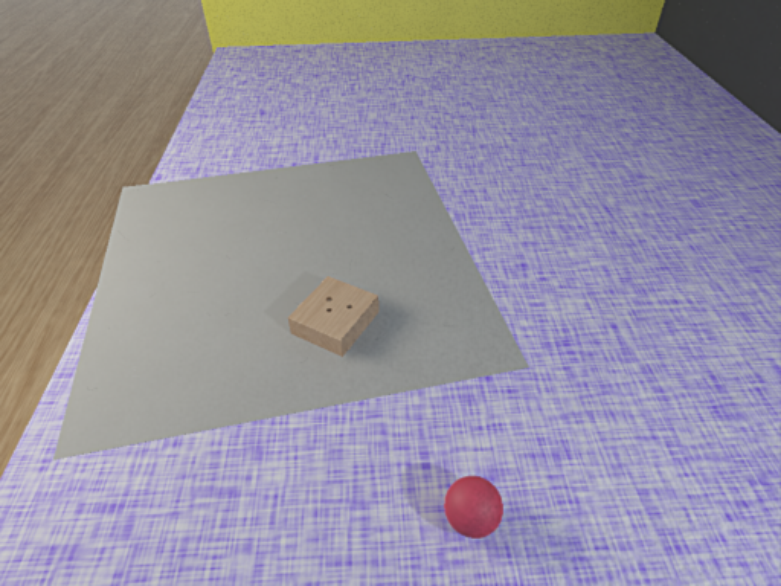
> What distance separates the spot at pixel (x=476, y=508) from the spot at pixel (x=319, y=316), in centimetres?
23.9
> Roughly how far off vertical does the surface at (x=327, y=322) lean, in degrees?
90
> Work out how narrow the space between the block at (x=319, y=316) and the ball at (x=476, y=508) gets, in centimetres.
17.0
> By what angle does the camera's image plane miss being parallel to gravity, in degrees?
44
